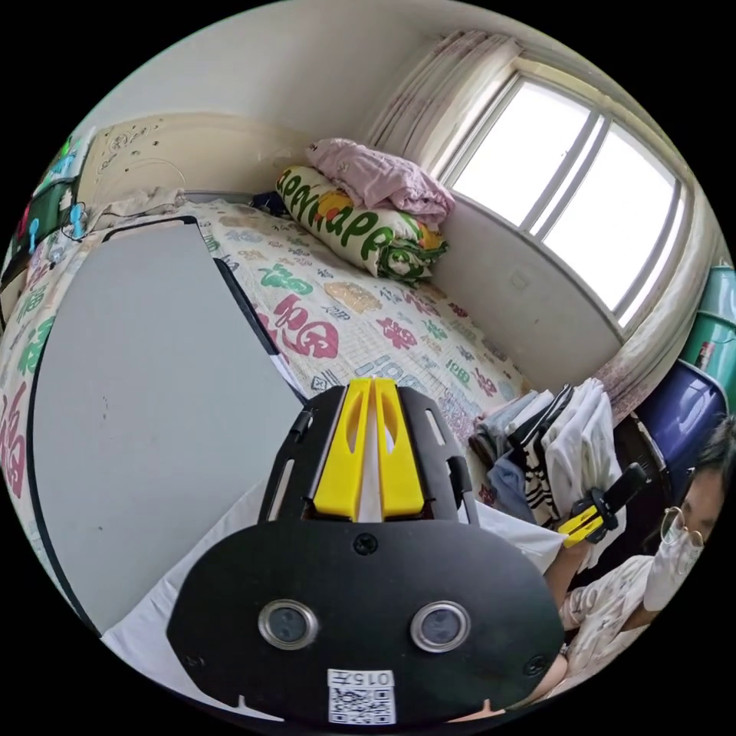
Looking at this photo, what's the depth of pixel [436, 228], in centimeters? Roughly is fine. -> 113
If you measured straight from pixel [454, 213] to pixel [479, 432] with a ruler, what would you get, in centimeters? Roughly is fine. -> 148
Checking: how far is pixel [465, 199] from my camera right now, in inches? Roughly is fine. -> 45
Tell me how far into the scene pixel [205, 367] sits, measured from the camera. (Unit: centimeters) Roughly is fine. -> 33
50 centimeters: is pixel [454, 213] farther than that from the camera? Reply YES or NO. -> YES
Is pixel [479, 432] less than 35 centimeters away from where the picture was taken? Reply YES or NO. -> NO
